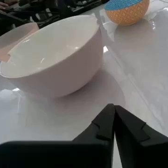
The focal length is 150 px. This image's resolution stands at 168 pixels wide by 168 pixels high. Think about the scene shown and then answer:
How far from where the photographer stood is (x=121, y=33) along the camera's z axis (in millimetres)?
409

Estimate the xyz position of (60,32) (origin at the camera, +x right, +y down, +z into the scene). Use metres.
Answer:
(-0.052, -0.115, 0.345)

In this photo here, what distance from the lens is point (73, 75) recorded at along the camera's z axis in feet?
0.750

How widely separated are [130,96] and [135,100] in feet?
0.038

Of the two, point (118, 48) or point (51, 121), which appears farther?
point (118, 48)

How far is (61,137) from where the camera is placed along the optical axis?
0.230m

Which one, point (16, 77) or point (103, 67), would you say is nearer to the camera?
point (16, 77)

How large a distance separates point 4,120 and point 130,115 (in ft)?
1.014

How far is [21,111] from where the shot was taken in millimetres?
322

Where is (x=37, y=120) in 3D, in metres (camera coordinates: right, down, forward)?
(-0.082, 0.066, 0.281)

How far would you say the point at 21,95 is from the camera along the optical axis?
368 millimetres

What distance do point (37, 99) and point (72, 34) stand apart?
0.521 ft

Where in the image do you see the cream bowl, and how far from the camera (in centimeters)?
[53,55], 35.2 centimeters

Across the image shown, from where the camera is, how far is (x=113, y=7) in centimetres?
41.8

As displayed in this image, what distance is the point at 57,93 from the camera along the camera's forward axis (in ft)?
0.810

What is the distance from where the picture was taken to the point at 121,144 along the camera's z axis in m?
0.078

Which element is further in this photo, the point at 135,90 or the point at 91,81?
the point at 91,81

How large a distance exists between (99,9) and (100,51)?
482 millimetres
